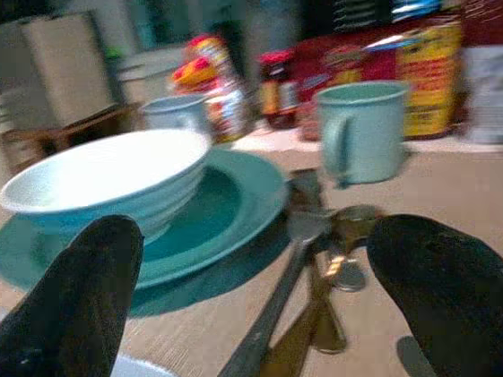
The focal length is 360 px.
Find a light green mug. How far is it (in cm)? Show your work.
Position in the image: (361, 114)
Opposite edges: (323, 138), (403, 127)
Size in pixels = √((403 − 323)² + (138 − 127)²) = 81 px
Actual size ≈ 7.0 cm
Depth = focal length × actual size / size in pixels = 360 × 7.0 / 81 = 31.1 cm
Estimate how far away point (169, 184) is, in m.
0.224
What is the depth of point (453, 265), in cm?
7.0
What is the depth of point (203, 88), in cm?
49.7
